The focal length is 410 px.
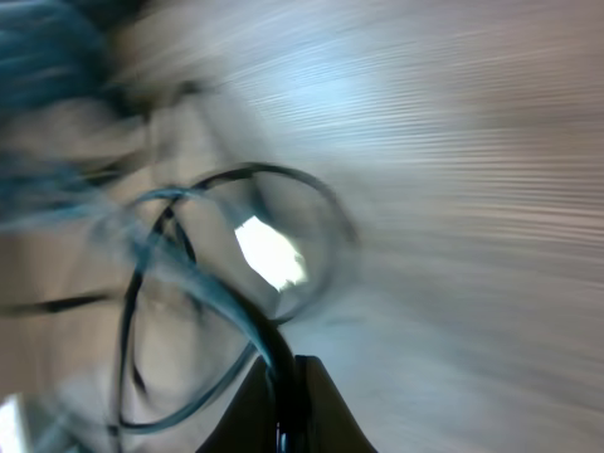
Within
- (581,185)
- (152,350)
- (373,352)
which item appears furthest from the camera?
(152,350)

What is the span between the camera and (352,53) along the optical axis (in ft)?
0.809

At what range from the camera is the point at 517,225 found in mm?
205

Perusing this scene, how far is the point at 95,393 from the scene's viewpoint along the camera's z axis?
557 mm

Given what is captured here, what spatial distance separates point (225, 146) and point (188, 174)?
6.2 centimetres

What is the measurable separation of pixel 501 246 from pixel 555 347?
0.183 ft

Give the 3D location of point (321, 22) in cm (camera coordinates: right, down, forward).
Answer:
(1.2, -12.9, 25.7)

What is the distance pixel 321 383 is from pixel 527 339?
0.178m

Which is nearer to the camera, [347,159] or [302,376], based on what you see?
[302,376]

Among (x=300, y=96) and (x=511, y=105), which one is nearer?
(x=511, y=105)

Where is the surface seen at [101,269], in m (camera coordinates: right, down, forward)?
(-0.247, 0.053, 0.495)

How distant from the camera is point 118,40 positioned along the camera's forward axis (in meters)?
0.419

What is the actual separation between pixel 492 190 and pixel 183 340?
32.9 centimetres

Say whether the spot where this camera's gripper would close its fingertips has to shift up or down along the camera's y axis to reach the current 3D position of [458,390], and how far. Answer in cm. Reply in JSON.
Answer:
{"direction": "down", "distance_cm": 6.2}

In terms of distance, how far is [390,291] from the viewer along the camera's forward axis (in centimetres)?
26.0

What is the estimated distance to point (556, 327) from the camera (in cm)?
20.2

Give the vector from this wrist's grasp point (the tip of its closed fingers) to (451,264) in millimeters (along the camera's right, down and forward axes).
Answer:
(86, -13, 136)

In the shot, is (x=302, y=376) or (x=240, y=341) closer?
(x=302, y=376)

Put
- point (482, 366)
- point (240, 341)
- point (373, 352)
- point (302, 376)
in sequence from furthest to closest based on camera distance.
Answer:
point (240, 341) → point (373, 352) → point (482, 366) → point (302, 376)

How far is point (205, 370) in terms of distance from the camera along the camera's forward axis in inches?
15.62

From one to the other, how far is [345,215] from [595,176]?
0.136 metres

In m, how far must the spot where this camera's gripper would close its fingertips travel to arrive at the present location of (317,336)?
0.220

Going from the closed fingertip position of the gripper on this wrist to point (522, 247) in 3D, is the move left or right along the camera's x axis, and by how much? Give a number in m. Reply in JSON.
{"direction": "right", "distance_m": 0.113}

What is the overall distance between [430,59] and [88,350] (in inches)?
21.95

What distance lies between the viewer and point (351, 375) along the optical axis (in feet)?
0.961

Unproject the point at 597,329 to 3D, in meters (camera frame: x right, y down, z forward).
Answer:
(0.137, 0.048, 0.191)

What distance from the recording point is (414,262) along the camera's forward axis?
0.804 ft
